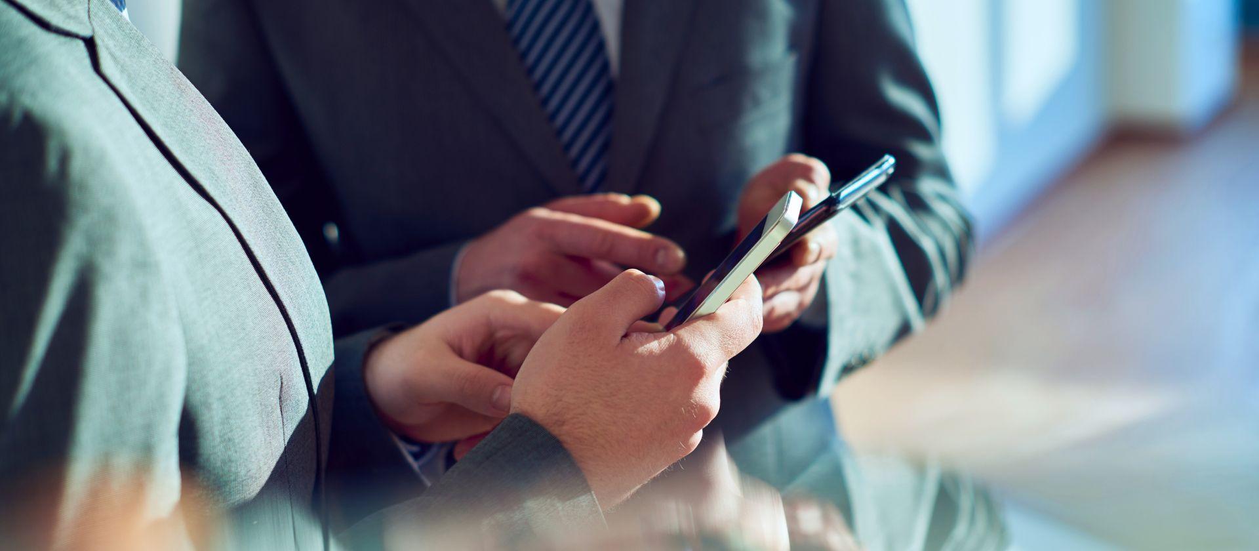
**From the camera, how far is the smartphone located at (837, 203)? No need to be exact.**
38 inches

